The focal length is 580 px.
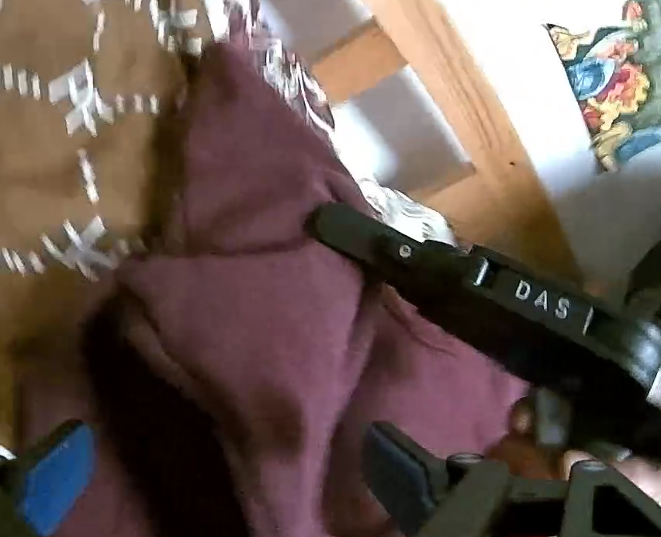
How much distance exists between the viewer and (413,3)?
1.414ft

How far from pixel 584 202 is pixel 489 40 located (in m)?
0.29

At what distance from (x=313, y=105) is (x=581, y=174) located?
418 millimetres

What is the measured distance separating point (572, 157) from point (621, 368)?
0.53m

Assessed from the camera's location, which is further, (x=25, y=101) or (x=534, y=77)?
(x=534, y=77)

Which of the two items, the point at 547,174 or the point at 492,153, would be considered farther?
the point at 547,174

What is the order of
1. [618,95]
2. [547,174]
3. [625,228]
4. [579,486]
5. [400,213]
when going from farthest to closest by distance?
[625,228] > [547,174] > [618,95] > [400,213] > [579,486]

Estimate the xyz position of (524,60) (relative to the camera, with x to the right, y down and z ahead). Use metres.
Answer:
(0.210, -0.216, 0.558)

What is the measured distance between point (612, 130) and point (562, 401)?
514 millimetres

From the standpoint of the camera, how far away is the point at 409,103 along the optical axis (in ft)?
1.71

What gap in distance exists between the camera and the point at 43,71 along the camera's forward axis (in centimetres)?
18.4

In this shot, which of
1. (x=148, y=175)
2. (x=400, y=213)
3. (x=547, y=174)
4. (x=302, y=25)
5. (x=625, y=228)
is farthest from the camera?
(x=625, y=228)

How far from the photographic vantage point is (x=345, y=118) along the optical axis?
52.3 cm

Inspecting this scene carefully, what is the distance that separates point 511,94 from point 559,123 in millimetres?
82

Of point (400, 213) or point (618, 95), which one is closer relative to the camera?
point (400, 213)

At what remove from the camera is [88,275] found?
207 mm

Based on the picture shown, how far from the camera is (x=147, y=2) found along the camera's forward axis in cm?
26.1

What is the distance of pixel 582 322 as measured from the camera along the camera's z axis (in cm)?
21.2

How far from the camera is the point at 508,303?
8.86 inches

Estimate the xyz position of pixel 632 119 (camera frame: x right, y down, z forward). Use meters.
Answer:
(0.381, -0.184, 0.629)

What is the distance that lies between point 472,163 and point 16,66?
48.5 centimetres

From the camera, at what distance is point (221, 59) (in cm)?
29.9

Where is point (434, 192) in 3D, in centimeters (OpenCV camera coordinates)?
(11.1, -8.0, 59.6)
